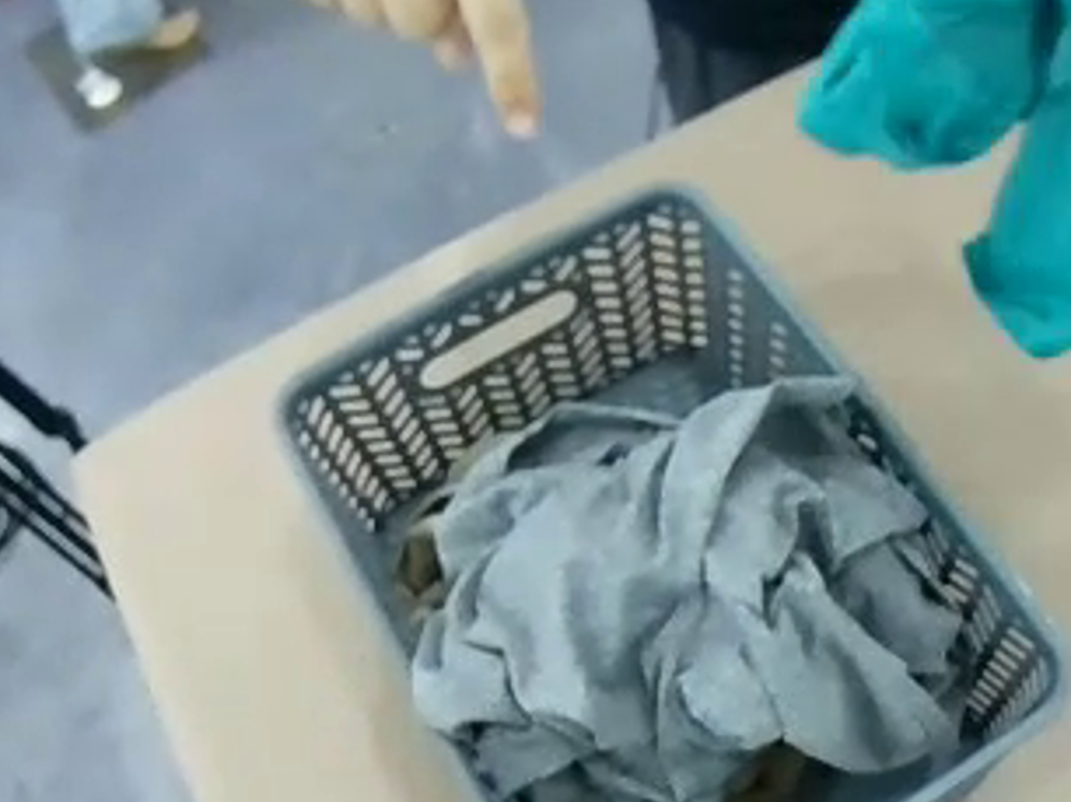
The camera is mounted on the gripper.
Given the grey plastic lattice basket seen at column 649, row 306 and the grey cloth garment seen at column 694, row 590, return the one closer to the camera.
the grey cloth garment
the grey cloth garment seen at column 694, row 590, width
207 mm
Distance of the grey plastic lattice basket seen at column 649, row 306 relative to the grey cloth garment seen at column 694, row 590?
226 mm
